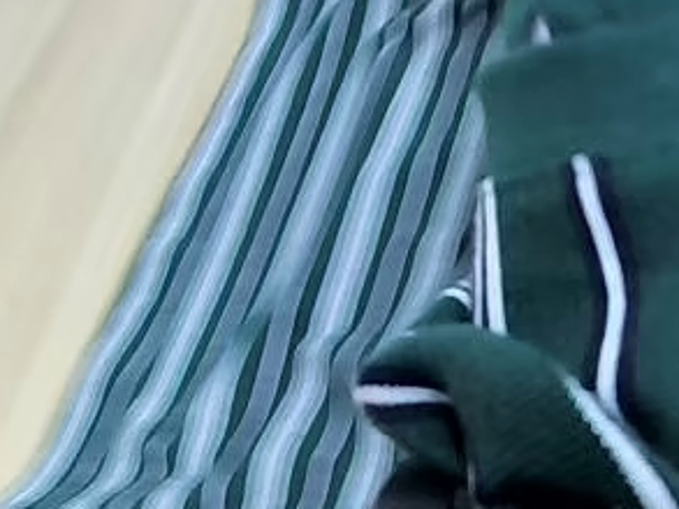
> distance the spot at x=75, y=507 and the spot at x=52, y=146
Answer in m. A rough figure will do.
0.22 m
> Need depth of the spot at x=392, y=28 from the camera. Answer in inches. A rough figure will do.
I'd say 14 in.
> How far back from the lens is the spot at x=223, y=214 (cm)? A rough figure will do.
That's 34 cm.
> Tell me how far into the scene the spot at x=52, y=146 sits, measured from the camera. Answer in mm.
Estimated at 430 mm.
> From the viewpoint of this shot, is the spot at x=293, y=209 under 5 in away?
no
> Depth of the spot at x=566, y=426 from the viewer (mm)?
The depth is 66 mm.
